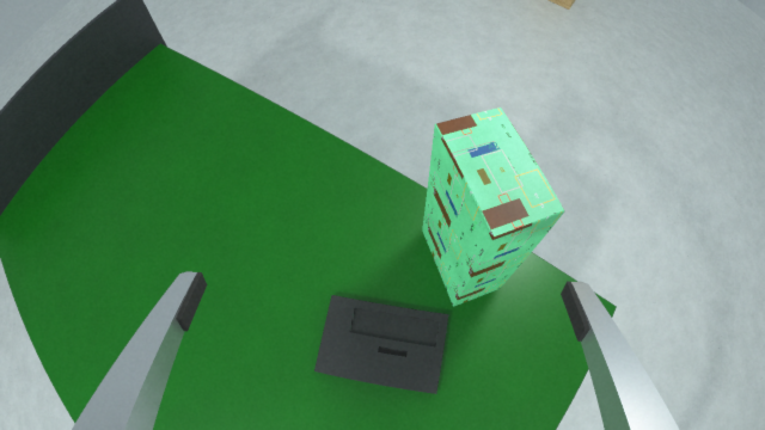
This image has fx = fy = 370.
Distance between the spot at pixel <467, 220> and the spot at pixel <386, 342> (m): 0.189
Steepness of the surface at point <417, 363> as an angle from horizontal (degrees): 0
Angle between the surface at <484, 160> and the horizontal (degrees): 0
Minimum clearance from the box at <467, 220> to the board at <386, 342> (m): 0.012
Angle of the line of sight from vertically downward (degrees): 27
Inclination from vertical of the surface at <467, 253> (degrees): 0
